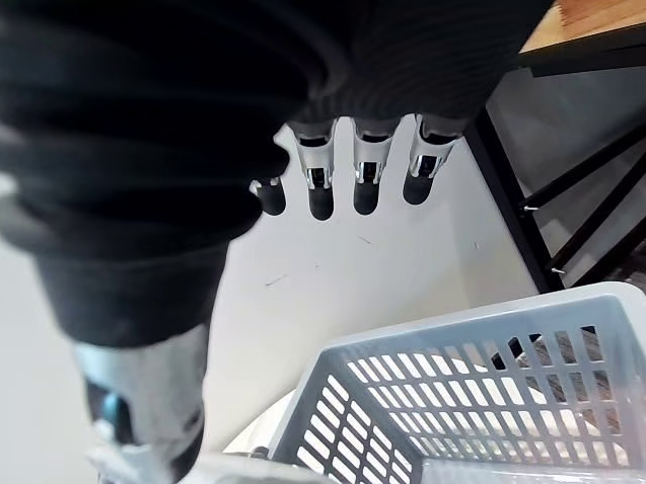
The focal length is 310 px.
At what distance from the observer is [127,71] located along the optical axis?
43 millimetres

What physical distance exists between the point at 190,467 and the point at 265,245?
1.294 ft

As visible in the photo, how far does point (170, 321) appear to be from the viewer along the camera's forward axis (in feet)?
0.202

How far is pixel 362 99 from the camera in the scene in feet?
0.257

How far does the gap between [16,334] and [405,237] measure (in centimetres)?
60.7

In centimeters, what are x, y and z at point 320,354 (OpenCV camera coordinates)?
(-0.2, 11.6, 31.2)

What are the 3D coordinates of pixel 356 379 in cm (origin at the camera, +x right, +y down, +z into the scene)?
(3.6, 14.7, 32.4)

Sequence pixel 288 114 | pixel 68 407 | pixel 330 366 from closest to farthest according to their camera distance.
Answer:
pixel 288 114 → pixel 330 366 → pixel 68 407

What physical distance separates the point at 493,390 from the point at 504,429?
0.038 metres

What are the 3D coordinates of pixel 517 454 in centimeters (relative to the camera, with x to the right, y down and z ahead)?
(18.7, 20.4, 29.1)

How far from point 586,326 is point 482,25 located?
22.6 centimetres

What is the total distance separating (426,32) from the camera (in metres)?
0.062

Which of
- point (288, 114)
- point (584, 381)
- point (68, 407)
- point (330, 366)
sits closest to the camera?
point (288, 114)

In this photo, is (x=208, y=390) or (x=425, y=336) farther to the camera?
(x=208, y=390)

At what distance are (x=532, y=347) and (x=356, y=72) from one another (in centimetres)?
25.0

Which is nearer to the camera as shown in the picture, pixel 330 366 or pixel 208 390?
pixel 330 366

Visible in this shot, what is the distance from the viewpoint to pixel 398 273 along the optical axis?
55.2cm

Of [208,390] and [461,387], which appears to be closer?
[461,387]

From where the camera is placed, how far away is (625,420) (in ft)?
0.713

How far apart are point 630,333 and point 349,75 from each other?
219mm

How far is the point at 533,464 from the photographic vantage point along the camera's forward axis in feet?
0.941

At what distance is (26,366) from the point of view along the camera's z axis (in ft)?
1.380

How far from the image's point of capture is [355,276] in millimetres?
528
